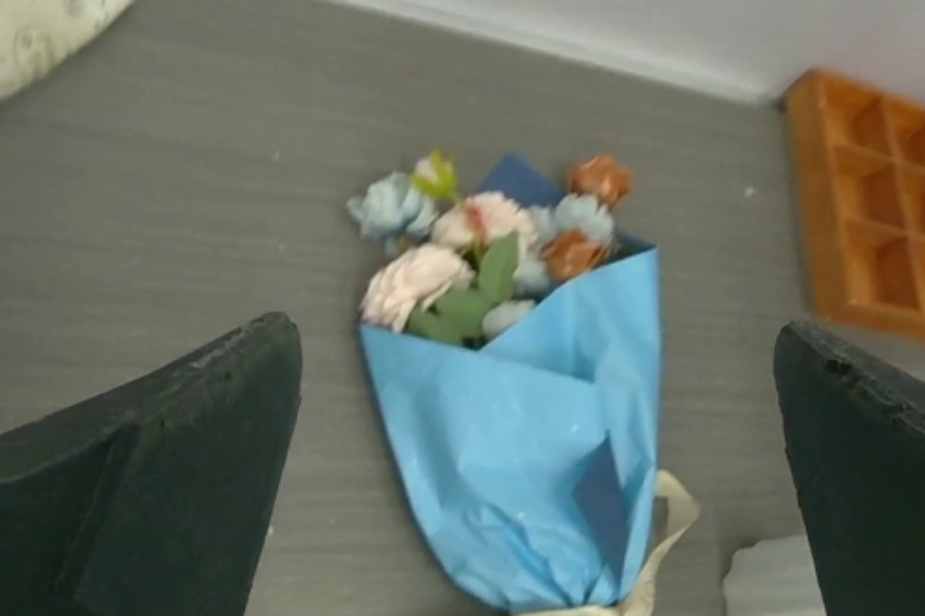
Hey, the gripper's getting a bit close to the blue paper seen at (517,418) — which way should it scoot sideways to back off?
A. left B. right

B

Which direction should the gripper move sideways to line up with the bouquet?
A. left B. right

A

